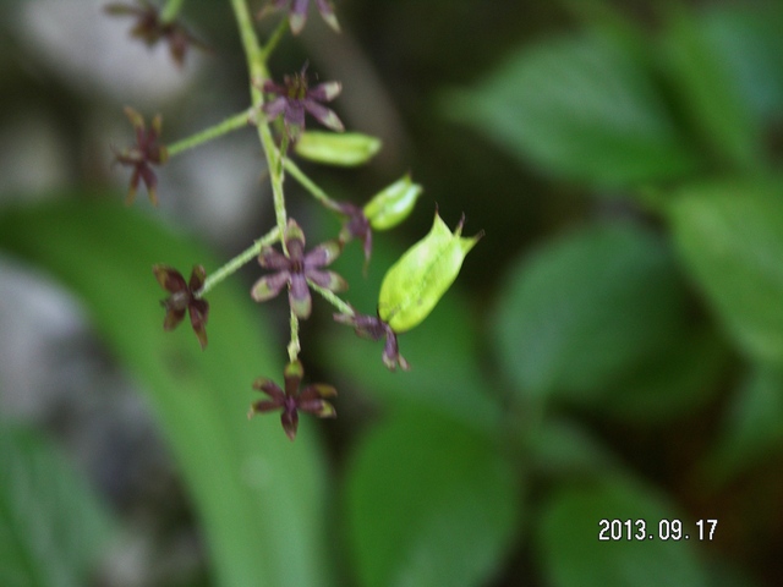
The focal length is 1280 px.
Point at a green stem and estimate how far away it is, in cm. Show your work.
Location: (209, 133)
Endpoints: (168, 152), (250, 114)
Apparent size = √((250 − 168)² + (152 − 114)²) = 90 px
Physical size ≈ 1.0 cm
Depth = focal length × physical size ÷ apparent size = 1280 × 1.0 ÷ 90 = 14.2 cm
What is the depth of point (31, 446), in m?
0.218
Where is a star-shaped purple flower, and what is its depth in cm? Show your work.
Location: (297, 270)
Endpoints: (251, 294), (341, 248)
Apparent size = √((341 − 251)² + (294 − 248)²) = 101 px
Physical size ≈ 1.1 cm
Depth = focal length × physical size ÷ apparent size = 1280 × 1.1 ÷ 101 = 13.9 cm
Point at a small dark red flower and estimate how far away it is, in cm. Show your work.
Location: (143, 155)
Endpoints: (142, 116), (149, 201)
Apparent size = √((149 − 142)² + (201 − 116)²) = 85 px
Physical size ≈ 1.0 cm
Depth = focal length × physical size ÷ apparent size = 1280 × 1.0 ÷ 85 = 15.1 cm
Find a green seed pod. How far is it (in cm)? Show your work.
Location: (422, 275)
Endpoints: (387, 322), (464, 218)
Apparent size = √((464 − 387)² + (322 − 218)²) = 129 px
Physical size ≈ 1.3 cm
Depth = focal length × physical size ÷ apparent size = 1280 × 1.3 ÷ 129 = 12.9 cm
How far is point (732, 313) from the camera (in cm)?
21.3
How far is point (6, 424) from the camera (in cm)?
21.6
